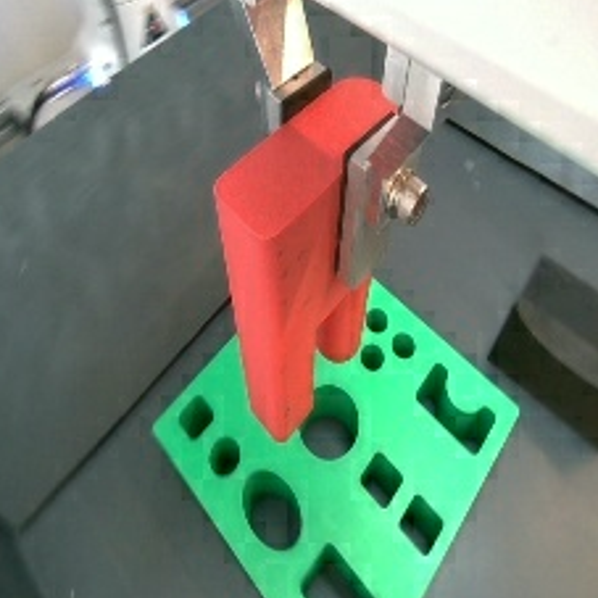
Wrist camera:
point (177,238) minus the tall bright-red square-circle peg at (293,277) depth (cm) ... 31.6
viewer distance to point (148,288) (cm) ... 42.8
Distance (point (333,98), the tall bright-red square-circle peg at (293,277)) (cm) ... 4.9
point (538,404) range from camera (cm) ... 40.8
